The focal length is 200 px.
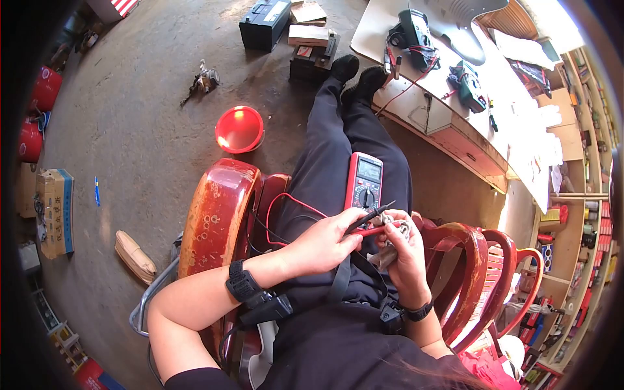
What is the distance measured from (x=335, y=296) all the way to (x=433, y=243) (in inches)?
14.72

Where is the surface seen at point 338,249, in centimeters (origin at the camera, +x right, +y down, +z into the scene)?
(2.3, 6.9, 24.8)

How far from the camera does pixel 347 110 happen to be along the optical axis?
0.81 metres

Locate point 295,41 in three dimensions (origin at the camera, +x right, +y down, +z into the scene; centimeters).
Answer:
(-9.8, -61.6, 62.7)

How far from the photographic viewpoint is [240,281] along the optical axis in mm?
209

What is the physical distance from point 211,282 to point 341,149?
0.38m

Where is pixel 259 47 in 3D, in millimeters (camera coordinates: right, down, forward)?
(-309, -754, 787)

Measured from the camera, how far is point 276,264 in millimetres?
224

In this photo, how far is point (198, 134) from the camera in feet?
2.55

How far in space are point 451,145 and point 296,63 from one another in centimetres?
85.4

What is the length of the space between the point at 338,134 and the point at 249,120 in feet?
1.45

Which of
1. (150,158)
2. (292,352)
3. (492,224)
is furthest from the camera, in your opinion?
(492,224)

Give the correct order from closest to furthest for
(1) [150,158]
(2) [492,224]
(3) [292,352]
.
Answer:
(3) [292,352] < (1) [150,158] < (2) [492,224]

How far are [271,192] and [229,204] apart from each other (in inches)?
10.03

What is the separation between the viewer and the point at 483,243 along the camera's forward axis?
0.40 meters

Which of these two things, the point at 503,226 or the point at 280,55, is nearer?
the point at 280,55

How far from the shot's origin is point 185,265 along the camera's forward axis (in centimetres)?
24.1

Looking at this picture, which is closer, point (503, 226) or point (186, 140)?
point (186, 140)

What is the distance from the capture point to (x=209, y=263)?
0.25 metres

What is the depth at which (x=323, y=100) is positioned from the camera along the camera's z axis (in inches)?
25.80

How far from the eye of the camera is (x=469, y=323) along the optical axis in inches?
31.33

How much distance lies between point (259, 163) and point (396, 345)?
31.08 inches

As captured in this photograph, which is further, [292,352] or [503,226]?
[503,226]
